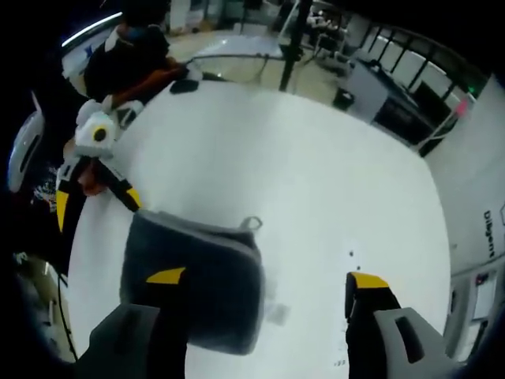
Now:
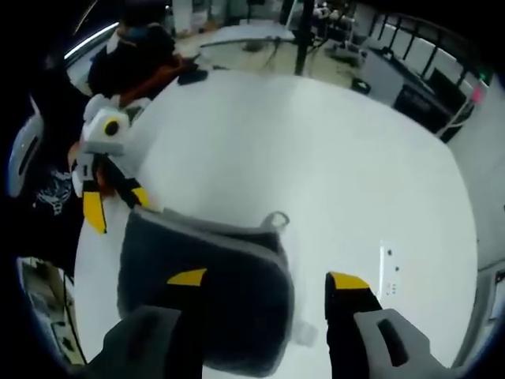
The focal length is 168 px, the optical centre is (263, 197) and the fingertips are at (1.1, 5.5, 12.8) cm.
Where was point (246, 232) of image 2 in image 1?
[227, 231]
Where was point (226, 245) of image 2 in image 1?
[211, 241]
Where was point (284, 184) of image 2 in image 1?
[260, 192]
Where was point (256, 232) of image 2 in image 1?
[235, 232]
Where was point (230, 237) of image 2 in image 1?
[213, 235]
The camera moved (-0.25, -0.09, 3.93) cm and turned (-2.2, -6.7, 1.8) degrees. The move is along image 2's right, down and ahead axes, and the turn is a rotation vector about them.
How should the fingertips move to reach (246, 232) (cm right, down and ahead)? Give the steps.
In image 1: (227, 231)
Lens distortion: small
Without the rotation = (227, 231) rotated by (2.2, 6.7, -1.8) degrees = (248, 225)
Parallax in y = 225 − 232 = -7 px, too small to triangulate
Depth by eye ≈ 18.1 cm
Right of the camera = (x − centre x) × depth / focal length = (246 − 263) × 18.1 / 168 = -1.8 cm
Down from the camera = (y − centre y) × depth / focal length = (232 − 197) × 18.1 / 168 = 3.8 cm
Offset = (right, down, depth) − fingertips = (-1.8, 3.8, 18.1) − (1.1, 5.5, 12.8) = (-2.9, -1.7, 5.3) cm
Is that point where the fingertips would close? no
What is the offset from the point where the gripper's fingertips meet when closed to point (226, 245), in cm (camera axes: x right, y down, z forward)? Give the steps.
In image 1: (211, 241)
Lens distortion: too large to triangulate
Depth by eye ≈ 15.8 cm
Right of the camera ≈ -3.6 cm
Down from the camera ≈ 4.8 cm
Offset = (right, down, depth) − fingertips = (-3.6, 4.8, 15.8) − (1.1, 5.5, 12.8) = (-4.7, -0.7, 3.0) cm
Is that point where the fingertips would close? no
